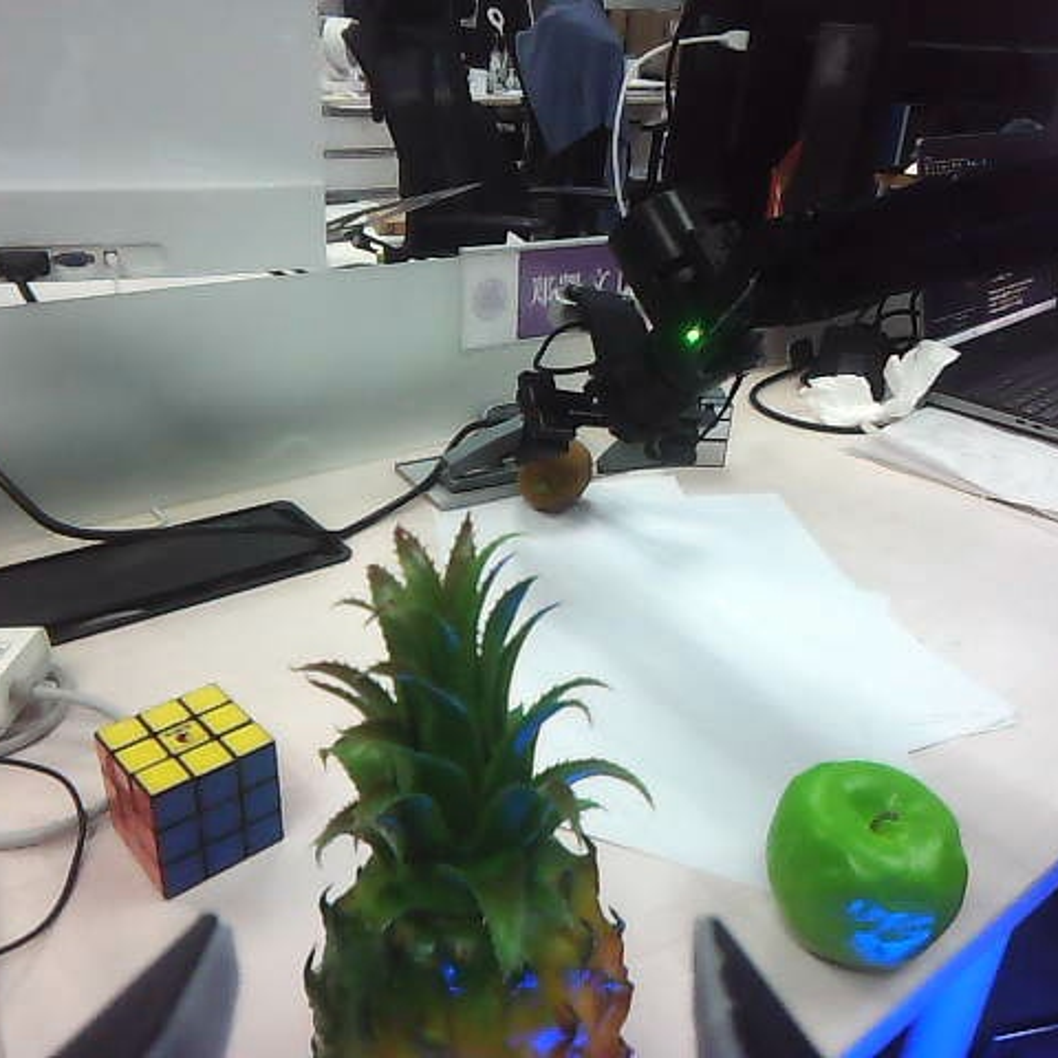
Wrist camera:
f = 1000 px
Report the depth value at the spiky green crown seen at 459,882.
About 264 millimeters.
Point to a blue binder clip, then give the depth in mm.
There isn't a blue binder clip in this view.
